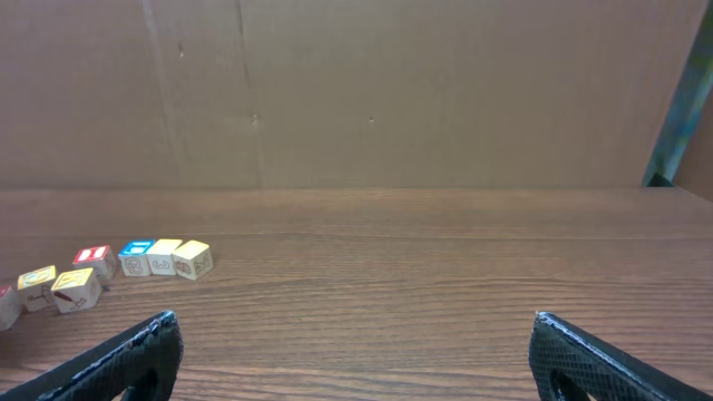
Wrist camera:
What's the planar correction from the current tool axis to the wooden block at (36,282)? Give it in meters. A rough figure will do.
To center the wooden block at (36,282) on the tool axis, the gripper moves 0.32 m to the left and 0.15 m down.
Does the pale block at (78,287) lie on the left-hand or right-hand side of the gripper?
With respect to the fingers, the pale block at (78,287) is located on the left.
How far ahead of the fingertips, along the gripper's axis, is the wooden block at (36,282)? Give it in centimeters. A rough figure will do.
Along the tool axis, the wooden block at (36,282) sits beyond the tool tip by 22 cm.
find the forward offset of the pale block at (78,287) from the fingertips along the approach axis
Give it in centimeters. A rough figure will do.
For the fingertips to be even with the pale block at (78,287), the arm must advance 21 cm.
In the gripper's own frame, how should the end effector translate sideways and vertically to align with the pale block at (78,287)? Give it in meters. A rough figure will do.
The alignment correction needed for the pale block at (78,287) in the gripper's own frame is 0.28 m to the left and 0.16 m down.
